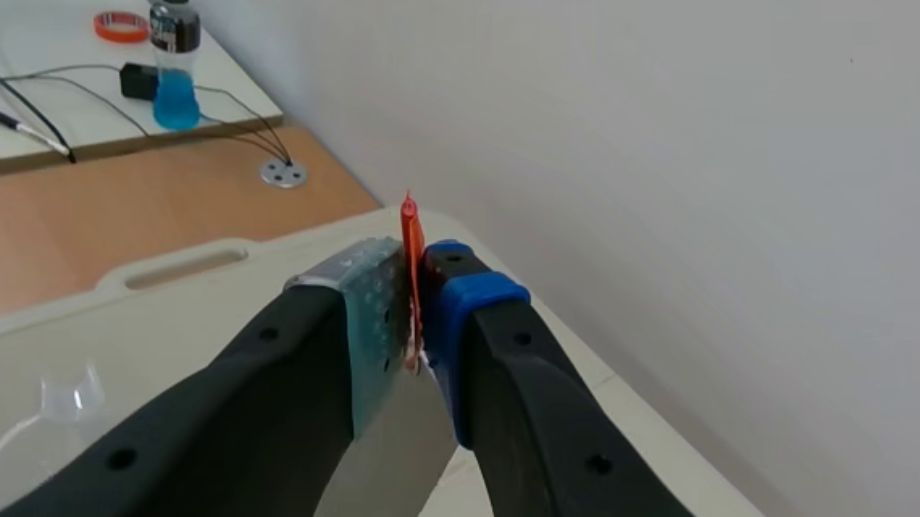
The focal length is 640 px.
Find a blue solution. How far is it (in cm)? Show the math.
Location: (178, 112)
Endpoints: (176, 70), (176, 130)
Size in pixels = 130 - 70 = 60 px
Actual size ≈ 9.2 cm
Depth = focal length × actual size / size in pixels = 640 × 9.2 / 60 = 98.1 cm
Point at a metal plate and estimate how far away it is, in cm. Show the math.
Location: (278, 173)
Endpoints: (260, 171), (305, 176)
Size in pixels = √((305 - 260)² + (176 - 171)²) = 45 px
Actual size ≈ 6.9 cm
Depth = focal length × actual size / size in pixels = 640 × 6.9 / 45 = 98.1 cm
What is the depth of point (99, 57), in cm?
107.2
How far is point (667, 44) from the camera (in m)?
0.595
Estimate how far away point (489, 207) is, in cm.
83.3
